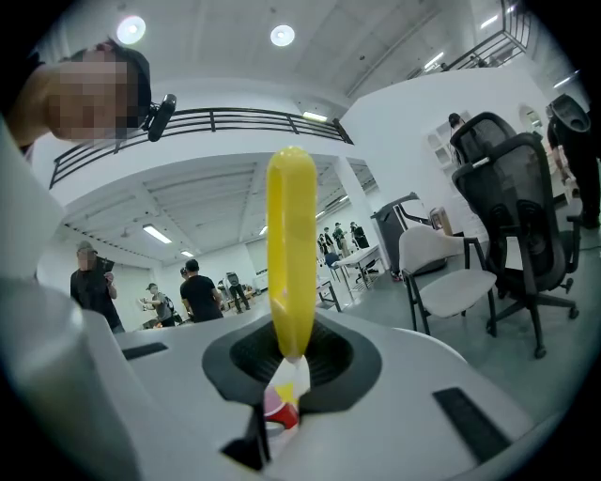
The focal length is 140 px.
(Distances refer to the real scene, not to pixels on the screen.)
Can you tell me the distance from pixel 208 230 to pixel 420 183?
5534 mm

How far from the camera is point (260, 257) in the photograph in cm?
582.0

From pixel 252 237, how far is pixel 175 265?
11.404 feet

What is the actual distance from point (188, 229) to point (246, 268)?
2787 mm

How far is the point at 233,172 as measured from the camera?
2.23m

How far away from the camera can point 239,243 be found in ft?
18.62

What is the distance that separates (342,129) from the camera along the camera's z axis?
3.15 metres

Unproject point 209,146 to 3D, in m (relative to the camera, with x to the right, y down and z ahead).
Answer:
(-1.134, -1.170, 1.453)

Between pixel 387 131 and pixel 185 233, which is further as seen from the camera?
pixel 185 233

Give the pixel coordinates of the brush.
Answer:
[290,249]

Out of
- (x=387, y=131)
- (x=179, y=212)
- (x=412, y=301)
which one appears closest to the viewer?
(x=412, y=301)

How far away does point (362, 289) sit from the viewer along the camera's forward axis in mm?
2170

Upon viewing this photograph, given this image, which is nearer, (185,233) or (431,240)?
(431,240)

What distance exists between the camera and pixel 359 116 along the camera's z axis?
2.60 metres

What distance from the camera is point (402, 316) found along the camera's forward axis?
108.7cm

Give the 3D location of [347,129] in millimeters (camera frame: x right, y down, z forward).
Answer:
(1246, -2756, 2987)

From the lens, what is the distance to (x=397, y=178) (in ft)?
7.98

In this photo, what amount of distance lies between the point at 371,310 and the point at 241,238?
509.4 centimetres
